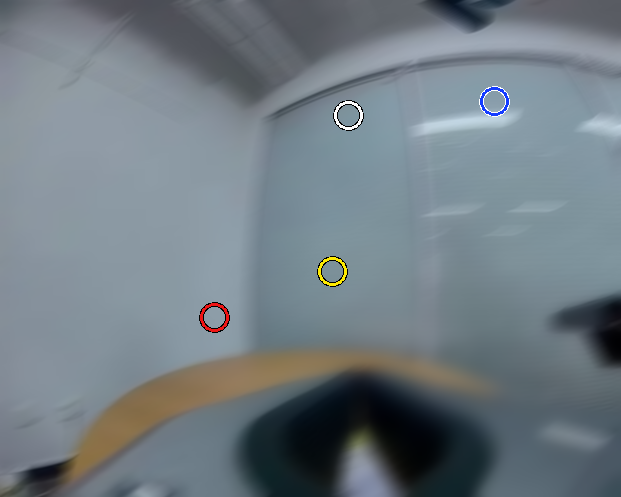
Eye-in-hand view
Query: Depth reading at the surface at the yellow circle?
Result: about 1.06m
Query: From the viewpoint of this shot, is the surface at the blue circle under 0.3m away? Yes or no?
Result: no
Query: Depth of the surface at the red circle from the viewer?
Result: about 1.35m
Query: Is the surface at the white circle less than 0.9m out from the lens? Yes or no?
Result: no
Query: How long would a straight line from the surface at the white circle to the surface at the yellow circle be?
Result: about 0.99m
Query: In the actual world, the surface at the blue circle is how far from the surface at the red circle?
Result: about 2.12m
